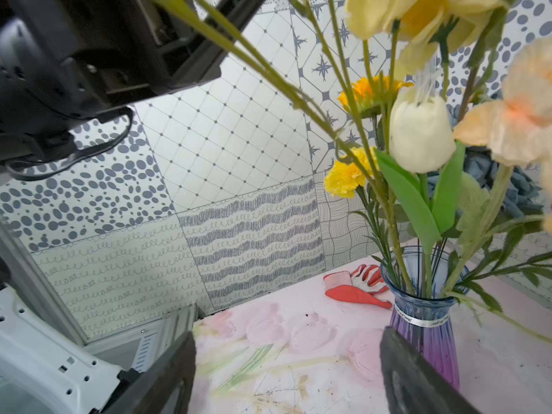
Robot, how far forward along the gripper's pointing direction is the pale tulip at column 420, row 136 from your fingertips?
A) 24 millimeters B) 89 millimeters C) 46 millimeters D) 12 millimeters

B

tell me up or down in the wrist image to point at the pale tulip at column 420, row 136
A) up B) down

A

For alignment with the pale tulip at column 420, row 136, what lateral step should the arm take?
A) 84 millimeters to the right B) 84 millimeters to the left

A

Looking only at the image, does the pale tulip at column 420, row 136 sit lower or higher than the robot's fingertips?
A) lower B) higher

B

